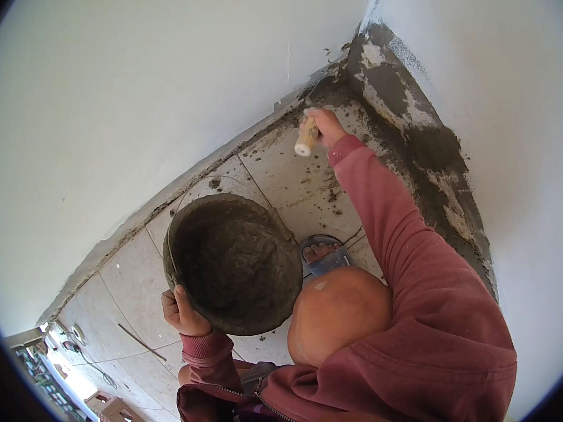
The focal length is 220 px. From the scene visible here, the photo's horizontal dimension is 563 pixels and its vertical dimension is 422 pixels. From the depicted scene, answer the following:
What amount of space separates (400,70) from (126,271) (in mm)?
1023

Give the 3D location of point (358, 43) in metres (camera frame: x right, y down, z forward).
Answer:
(0.177, -0.383, 0.367)

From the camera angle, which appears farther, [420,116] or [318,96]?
[318,96]

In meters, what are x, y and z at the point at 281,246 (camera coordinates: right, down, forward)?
(-0.001, 0.080, 0.481)

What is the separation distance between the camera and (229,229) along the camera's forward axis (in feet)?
1.662

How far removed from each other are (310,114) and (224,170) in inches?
11.89

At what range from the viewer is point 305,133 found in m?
0.414

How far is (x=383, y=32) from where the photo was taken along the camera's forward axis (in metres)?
0.279

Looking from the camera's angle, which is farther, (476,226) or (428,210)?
(428,210)

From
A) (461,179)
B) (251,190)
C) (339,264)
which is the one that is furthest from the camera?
(251,190)

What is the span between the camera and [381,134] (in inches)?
22.13

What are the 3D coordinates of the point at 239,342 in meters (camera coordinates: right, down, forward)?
(-0.142, 0.436, 0.607)

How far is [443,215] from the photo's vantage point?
1.699 ft

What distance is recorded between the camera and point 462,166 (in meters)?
0.337

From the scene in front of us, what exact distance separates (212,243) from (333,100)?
1.719 ft

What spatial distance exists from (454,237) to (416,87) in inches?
18.60

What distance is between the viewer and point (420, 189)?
22.08 inches

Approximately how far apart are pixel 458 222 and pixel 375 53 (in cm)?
50.1

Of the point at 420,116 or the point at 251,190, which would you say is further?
the point at 251,190

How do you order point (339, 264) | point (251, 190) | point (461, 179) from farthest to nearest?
point (251, 190) > point (339, 264) > point (461, 179)

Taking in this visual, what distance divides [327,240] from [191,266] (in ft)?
1.165

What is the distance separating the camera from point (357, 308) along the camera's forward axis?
0.171m

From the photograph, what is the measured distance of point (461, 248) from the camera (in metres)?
0.496
